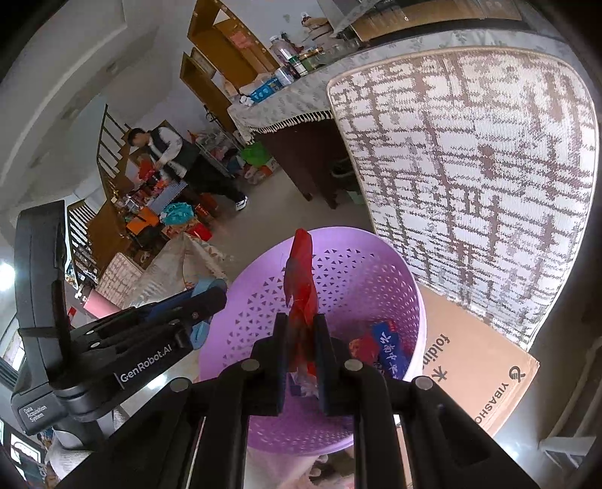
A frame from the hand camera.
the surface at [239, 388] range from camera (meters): 0.06
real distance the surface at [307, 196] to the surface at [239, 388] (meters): 1.87
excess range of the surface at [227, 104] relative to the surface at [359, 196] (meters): 1.57
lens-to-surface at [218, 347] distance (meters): 0.23
